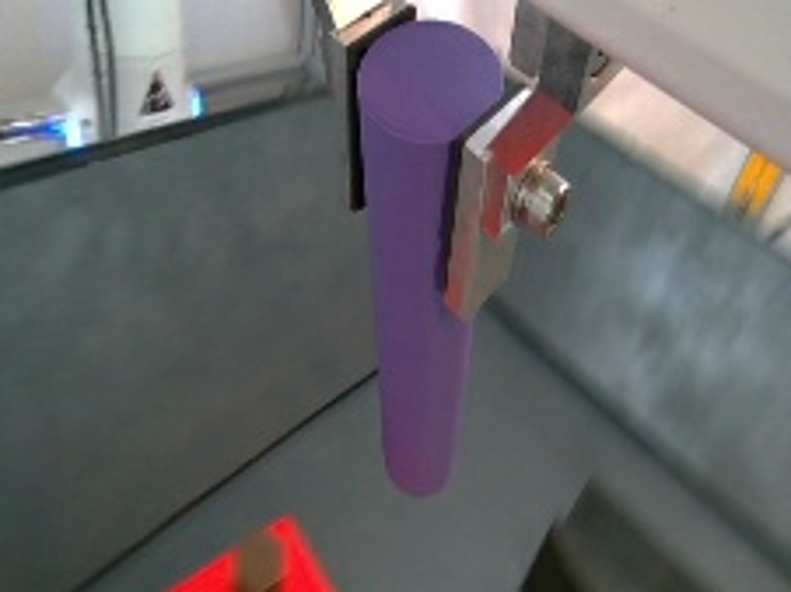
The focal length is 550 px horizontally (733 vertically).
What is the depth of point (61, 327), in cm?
37.9
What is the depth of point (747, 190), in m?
0.618
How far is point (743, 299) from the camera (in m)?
0.565
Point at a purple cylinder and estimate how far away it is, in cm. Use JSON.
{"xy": [421, 85], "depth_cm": 12.0}
